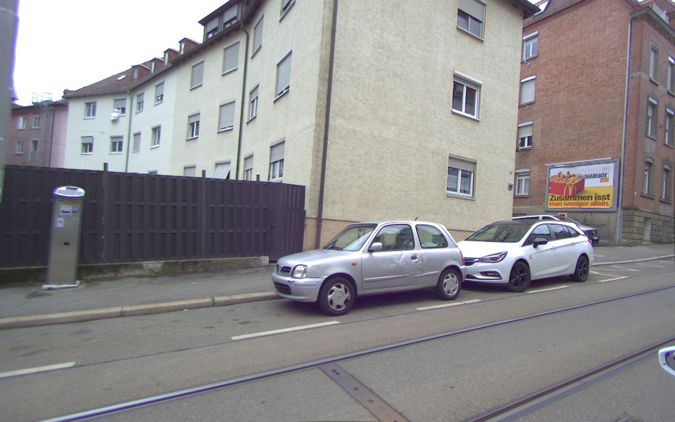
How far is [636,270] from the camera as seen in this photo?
984cm

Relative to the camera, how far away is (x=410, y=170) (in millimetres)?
10971

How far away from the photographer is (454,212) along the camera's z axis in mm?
12039

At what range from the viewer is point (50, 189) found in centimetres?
658

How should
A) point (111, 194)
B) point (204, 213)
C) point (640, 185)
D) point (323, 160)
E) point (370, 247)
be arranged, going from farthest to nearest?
point (640, 185) > point (323, 160) > point (204, 213) > point (111, 194) > point (370, 247)

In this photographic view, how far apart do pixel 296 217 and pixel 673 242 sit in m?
22.3

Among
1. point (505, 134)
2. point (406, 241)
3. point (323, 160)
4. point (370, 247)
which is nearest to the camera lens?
point (370, 247)

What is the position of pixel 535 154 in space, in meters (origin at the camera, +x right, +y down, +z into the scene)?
(13.44, -3.87, 23.83)

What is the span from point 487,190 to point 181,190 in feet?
34.3

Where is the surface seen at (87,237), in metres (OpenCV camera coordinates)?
(-5.02, 0.46, 6.86)

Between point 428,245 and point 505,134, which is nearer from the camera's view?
point 428,245

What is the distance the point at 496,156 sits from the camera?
13.2m

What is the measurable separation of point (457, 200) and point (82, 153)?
97.8 feet

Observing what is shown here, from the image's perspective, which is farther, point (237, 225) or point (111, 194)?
point (237, 225)

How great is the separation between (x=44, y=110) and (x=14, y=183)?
4433cm

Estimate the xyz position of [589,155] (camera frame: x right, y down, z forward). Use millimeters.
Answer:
(14380, -3197, 19944)

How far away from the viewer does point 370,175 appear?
402 inches

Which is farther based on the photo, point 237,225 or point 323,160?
point 323,160

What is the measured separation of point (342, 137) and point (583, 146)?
1903 cm

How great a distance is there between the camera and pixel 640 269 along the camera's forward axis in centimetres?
1004

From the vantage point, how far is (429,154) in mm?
11389

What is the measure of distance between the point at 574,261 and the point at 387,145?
5.67m

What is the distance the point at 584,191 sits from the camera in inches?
825
